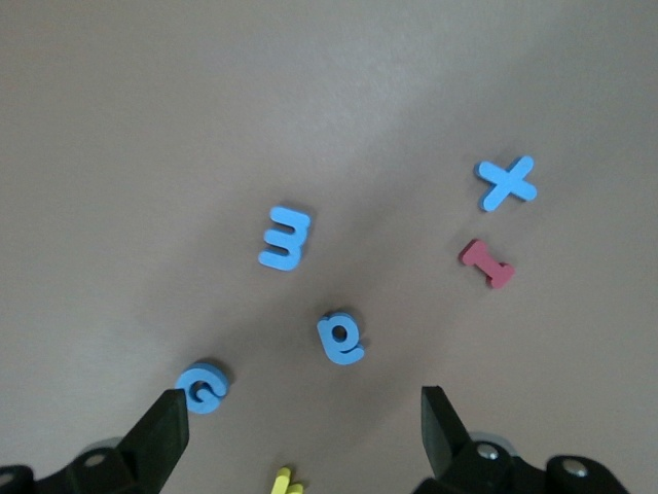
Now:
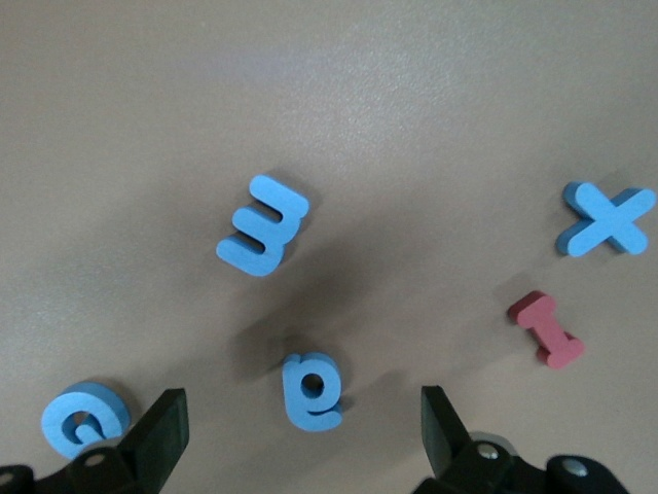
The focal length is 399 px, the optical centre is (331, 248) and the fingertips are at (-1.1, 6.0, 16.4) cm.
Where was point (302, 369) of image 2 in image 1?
[330, 323]
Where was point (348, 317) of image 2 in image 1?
[353, 284]
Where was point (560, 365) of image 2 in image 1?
[501, 285]
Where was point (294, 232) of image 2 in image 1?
[304, 237]
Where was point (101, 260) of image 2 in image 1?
[186, 282]
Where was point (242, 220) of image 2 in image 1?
[270, 237]
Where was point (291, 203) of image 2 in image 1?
[298, 220]
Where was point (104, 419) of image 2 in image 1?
[213, 383]
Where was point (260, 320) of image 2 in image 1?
[297, 298]
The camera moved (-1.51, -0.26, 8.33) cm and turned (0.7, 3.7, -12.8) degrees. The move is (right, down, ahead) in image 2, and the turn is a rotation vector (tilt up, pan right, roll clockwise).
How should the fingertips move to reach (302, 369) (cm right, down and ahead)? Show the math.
Match in image 1: (330, 323)
Lens distortion: small
Without the rotation = (330, 323) rotated by (-0.7, -3.7, 12.8) degrees = (287, 323)
Disparity in y = 323 - 369 = -46 px
Pixels from centre = 323 - 248 = 75 px
Depth = (focal length * move down - pixels from centre * move ahead) / disparity = (399 * (-0.26) - 75 * 8.33) / (-46) = (-103.74 - 624.75) / (-46) = -728.49 / (-46) = 15.8 cm
Right of the camera = (x - centre x) * depth / focal length = (302 - 331) * 15.8 / 399 = -1.1 cm
Down from the camera = (y - centre y) * depth / focal length = (369 - 248) * 15.8 / 399 = 4.8 cm
From the fingertips = (right, down, depth) - fingertips = (-1.1, 4.8, 15.8) - (-1.1, 6.0, 16.4) = (0.0, -1.2, -0.6) cm
Between the fingers? maybe
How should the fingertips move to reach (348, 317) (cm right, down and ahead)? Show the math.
Match in image 1: (353, 284)
Lens distortion: small
Without the rotation = (353, 284) rotated by (-0.7, -3.7, 12.8) degrees = (318, 290)
Disparity in x = 318 - 348 = -30 px
Pixels from centre = 318 - 331 = -13 px
Depth = (focal length * move right - pixels from centre * move ahead) / disparity = (399 * (-1.51) - (-13) * 8.33) / (-30) = (-602.49 - (-108.29)) / (-30) = -494.2 / (-30) = 16.5 cm
Right of the camera = (x - centre x) * depth / focal length = (348 - 331) * 16.5 / 399 = 0.7 cm
Down from the camera = (y - centre y) * depth / focal length = (317 - 248) * 16.5 / 399 = 2.9 cm
From the fingertips = (right, down, depth) - fingertips = (0.7, 2.9, 16.5) - (-1.1, 6.0, 16.4) = (1.8, -3.1, 0.1) cm
Between the fingers? no
